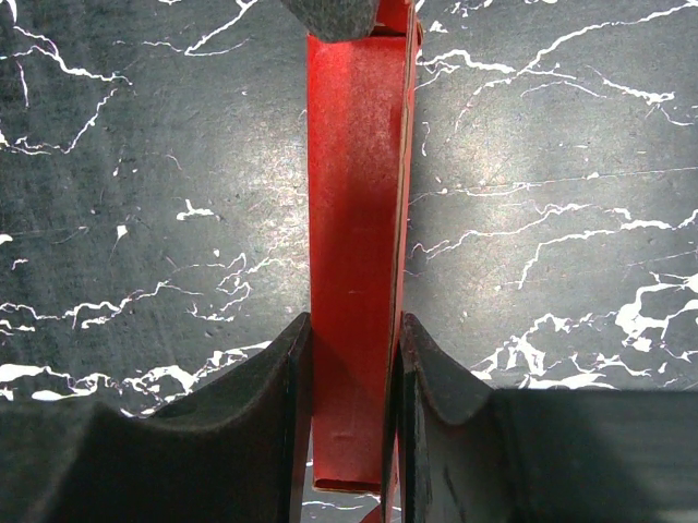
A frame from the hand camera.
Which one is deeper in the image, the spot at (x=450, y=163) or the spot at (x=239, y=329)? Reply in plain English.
Between the spot at (x=239, y=329) and the spot at (x=450, y=163), the one lying at greater depth is the spot at (x=239, y=329).
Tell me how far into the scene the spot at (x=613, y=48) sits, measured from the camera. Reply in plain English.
From the viewpoint of this photo, the spot at (x=613, y=48) is 6.6 inches away.
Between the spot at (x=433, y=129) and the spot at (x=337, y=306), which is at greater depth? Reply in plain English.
Given the spot at (x=433, y=129) and the spot at (x=337, y=306), the farther one from the lens is the spot at (x=433, y=129).
